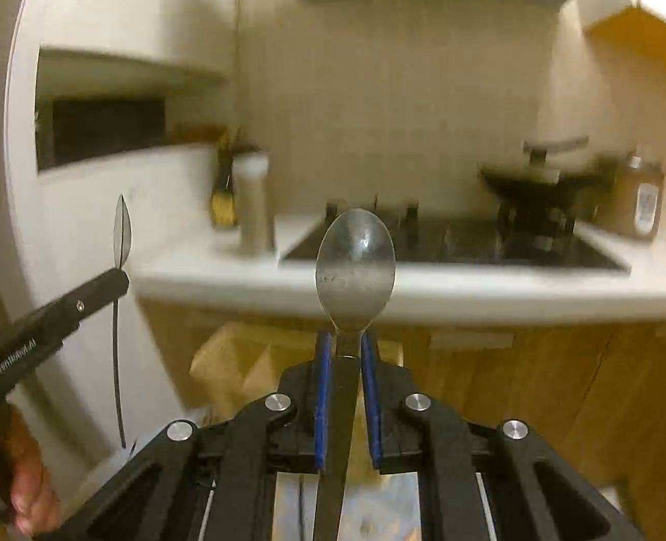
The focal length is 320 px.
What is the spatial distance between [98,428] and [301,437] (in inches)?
27.21

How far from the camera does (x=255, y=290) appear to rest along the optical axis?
523 mm

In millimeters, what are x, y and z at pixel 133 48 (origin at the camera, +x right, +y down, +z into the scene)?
(-469, -508, 484)

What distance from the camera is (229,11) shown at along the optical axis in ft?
2.593

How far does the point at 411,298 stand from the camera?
1.518 ft

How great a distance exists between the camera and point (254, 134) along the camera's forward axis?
1006 mm

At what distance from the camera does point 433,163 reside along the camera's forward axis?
2.995ft

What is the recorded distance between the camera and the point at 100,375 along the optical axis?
0.499 metres

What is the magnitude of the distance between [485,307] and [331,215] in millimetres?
459

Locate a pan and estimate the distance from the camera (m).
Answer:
[539, 178], 0.522 m

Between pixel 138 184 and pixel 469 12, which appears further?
pixel 469 12

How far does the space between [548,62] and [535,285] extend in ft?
2.664

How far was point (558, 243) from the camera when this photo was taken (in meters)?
0.595

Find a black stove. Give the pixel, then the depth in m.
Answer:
[451, 245], 0.614 m

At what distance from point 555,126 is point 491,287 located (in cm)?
73.8

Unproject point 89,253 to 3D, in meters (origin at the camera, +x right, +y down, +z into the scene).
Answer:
(-0.482, -0.032, 0.488)

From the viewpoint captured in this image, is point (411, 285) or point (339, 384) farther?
point (411, 285)

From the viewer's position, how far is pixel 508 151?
2.730 ft

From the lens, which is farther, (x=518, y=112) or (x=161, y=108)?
(x=161, y=108)
